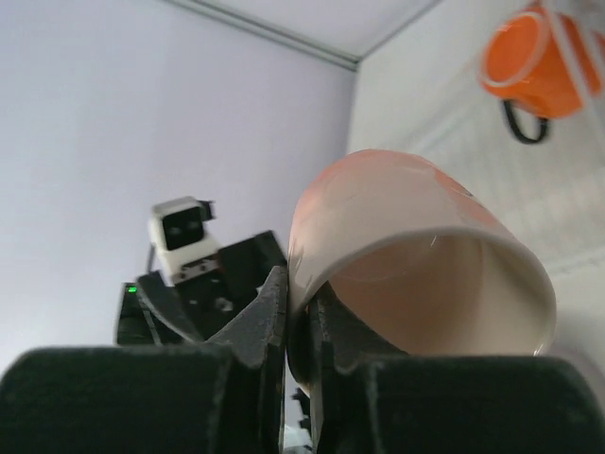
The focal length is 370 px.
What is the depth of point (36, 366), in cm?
3.3
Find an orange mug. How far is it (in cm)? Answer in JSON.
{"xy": [524, 70], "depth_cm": 34.0}
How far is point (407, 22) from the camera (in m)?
0.765
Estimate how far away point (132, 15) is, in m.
0.769
